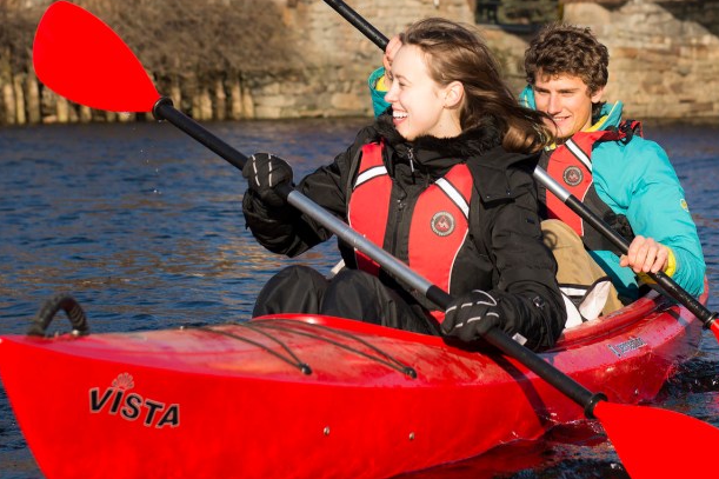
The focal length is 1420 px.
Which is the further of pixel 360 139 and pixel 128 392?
pixel 360 139

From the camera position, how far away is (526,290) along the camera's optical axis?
12.4ft

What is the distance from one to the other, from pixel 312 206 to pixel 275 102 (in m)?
19.5

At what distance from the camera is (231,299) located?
6.95 m

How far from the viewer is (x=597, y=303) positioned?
464cm

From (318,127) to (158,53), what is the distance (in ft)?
9.48

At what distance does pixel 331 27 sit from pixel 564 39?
63.1 ft

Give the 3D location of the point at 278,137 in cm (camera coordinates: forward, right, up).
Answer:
(1833, -105, 132)

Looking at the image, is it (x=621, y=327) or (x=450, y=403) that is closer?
(x=450, y=403)

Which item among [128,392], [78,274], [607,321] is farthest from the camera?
[78,274]

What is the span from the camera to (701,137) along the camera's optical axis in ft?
63.2

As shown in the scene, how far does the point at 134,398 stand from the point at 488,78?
145cm

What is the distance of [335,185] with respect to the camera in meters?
4.23

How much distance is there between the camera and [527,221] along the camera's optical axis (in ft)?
12.6

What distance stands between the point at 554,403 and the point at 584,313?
0.52 m

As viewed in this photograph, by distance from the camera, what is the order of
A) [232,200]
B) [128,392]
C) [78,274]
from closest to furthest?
[128,392] < [78,274] < [232,200]

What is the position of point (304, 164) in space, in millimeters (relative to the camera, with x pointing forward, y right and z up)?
(14430, -561, 764)

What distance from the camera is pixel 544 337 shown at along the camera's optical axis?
389 cm

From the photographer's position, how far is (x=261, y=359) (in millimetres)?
3383

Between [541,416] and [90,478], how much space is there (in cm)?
154

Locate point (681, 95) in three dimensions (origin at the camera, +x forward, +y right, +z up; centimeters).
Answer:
(2415, 550, 245)

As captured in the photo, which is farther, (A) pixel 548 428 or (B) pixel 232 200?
(B) pixel 232 200

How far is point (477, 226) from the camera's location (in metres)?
3.86
